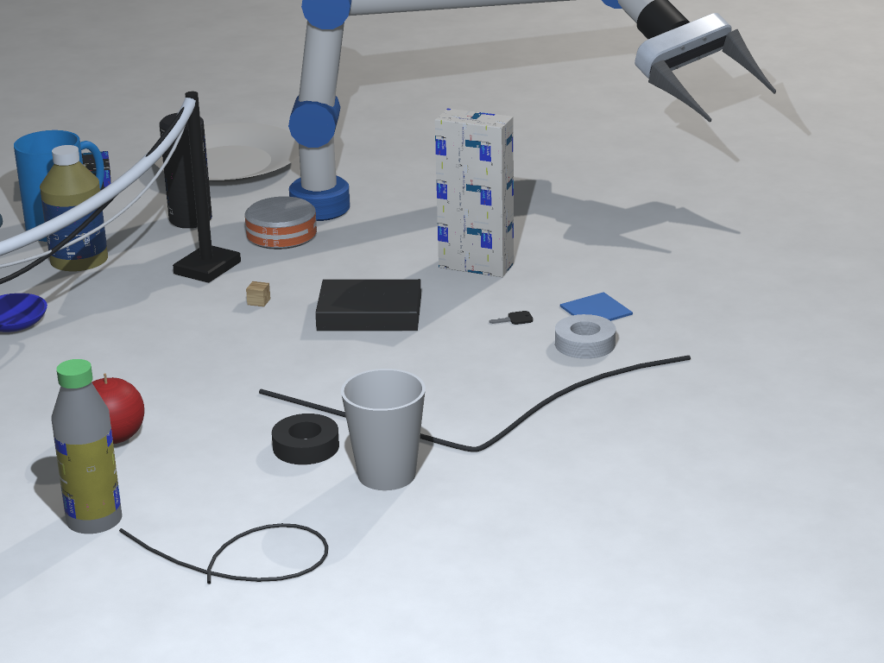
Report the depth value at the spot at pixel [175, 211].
The spot at pixel [175, 211] sits about 220 cm away.
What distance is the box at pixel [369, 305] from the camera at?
I'd say 197 cm.
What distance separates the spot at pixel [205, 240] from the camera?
Somewhere near 209 cm.
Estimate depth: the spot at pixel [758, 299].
Estimated at 201 cm.
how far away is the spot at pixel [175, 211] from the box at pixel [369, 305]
I'd say 36 cm.
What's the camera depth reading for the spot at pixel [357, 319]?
About 196 cm from the camera.
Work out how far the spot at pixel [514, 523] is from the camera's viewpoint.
About 163 cm from the camera.
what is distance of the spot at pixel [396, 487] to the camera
Approximately 169 cm.
